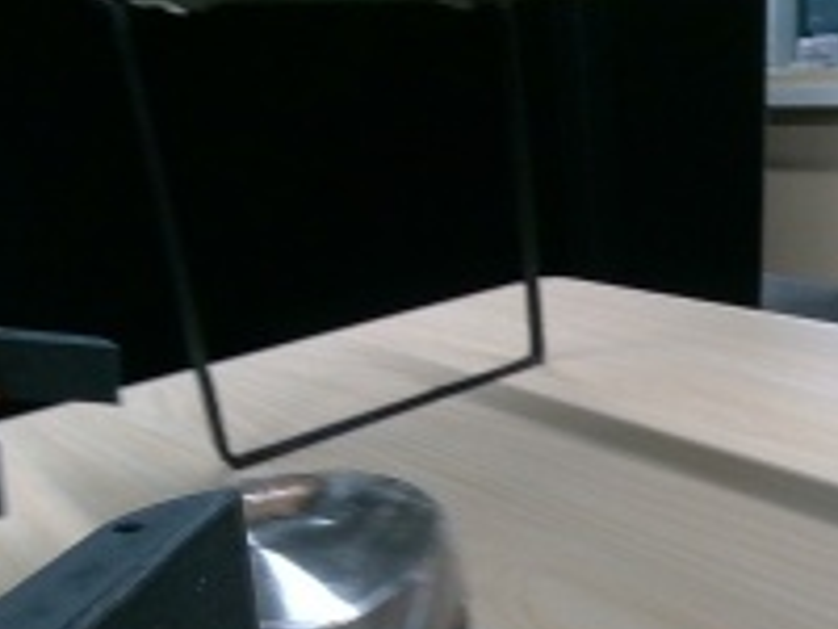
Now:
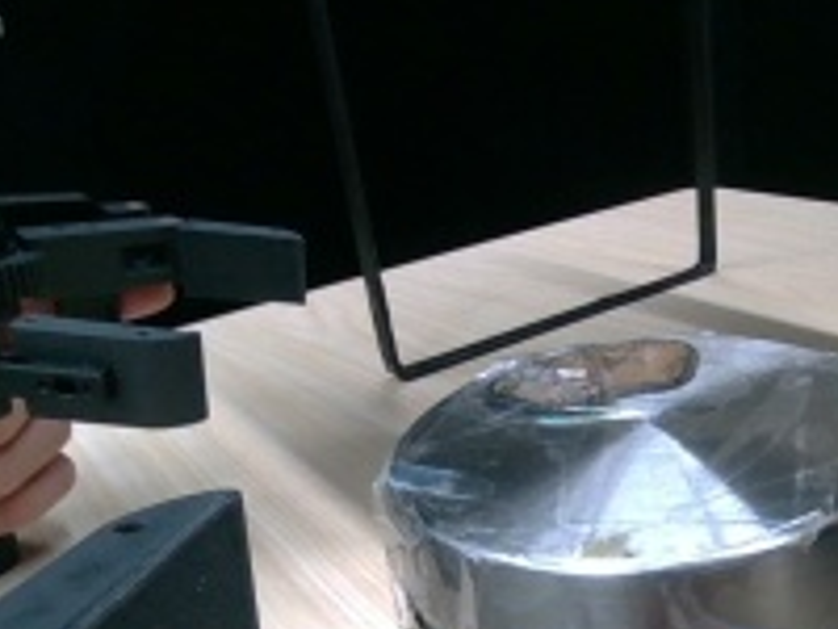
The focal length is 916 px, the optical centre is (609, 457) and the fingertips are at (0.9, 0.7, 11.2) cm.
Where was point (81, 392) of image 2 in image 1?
out of view
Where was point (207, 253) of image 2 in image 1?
[24, 360]
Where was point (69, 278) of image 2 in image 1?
out of view
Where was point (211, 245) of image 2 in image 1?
[28, 352]
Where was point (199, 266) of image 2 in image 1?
[16, 371]
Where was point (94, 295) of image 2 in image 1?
out of view
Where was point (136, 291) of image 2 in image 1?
out of view
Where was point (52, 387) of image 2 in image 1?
out of view
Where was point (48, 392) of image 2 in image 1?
out of view
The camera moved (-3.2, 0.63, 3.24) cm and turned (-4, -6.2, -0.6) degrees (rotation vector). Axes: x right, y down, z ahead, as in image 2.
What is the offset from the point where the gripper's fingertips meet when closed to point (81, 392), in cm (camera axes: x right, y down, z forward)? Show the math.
Match in image 1: out of view, so can't triangulate
Depth ~ 18.3 cm
Right of the camera ~ -10.7 cm
Down from the camera ~ -1.3 cm
Offset = (right, down, depth) - fingertips = (-10.7, -1.3, 18.3) - (0.9, 0.7, 11.2) = (-11.6, -2.0, 7.1) cm
If I closed now, would that point be between the fingertips? no
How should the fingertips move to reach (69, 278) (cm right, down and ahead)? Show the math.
Match in image 1: out of view, so can't triangulate
Depth ~ 22.0 cm
Right of the camera = (x - centre x) * depth / focal length = (69 - 609) * 22.0 / 916 = -13.0 cm
Down from the camera = (y - centre y) * depth / focal length = (278 - 457) * 22.0 / 916 = -4.3 cm
Offset = (right, down, depth) - fingertips = (-13.0, -4.3, 22.0) - (0.9, 0.7, 11.2) = (-13.9, -5.0, 10.8) cm
If I closed now, would that point be between the fingertips? no
